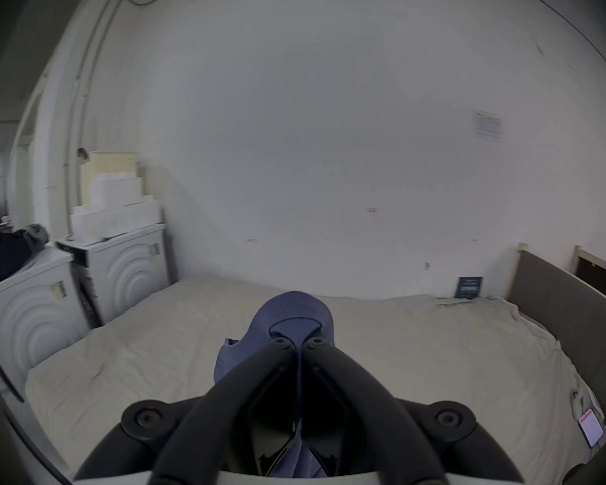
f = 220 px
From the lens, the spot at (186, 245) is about 1341 mm away.
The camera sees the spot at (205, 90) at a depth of 1048 mm.
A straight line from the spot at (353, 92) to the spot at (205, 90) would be 892 mm long.
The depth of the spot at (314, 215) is 1115 mm.
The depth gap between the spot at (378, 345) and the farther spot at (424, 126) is 144 mm.
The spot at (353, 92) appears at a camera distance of 909 mm.
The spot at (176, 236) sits 1343 mm from the camera.
